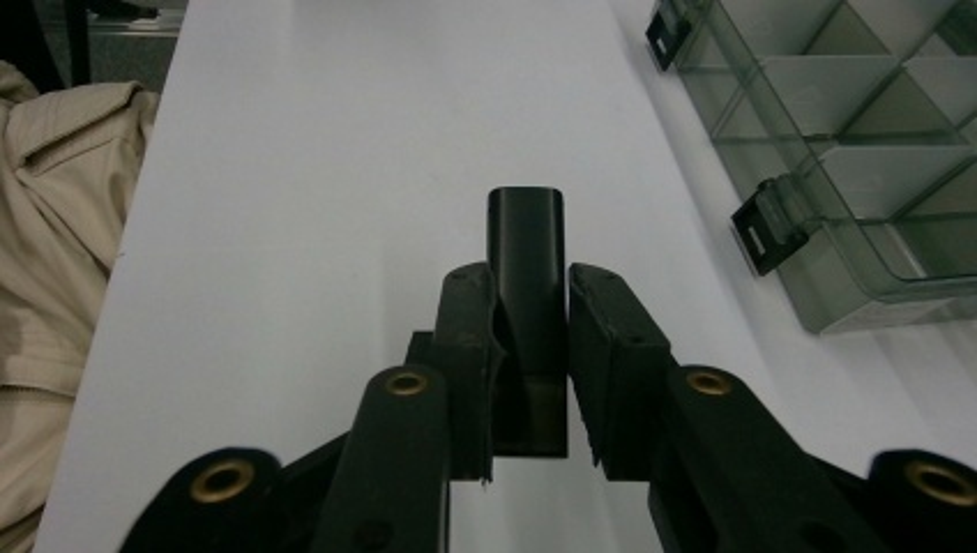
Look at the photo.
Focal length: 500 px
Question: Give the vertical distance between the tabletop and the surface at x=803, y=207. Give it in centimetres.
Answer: 3.3 cm

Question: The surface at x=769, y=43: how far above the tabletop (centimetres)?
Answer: 1.8 cm

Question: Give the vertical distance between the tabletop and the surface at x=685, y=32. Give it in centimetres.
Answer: 2.5 cm

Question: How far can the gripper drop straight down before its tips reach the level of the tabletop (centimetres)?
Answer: 5.5 cm

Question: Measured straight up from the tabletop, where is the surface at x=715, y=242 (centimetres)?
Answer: 0.0 cm

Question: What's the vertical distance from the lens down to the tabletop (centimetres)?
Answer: 15.3 cm

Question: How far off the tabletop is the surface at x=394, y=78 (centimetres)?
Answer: 0.0 cm

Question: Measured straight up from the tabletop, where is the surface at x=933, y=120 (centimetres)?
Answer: 3.9 cm

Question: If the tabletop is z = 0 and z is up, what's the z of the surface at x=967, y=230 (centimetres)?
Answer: 2.4 cm

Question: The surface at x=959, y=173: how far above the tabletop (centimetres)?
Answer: 3.5 cm

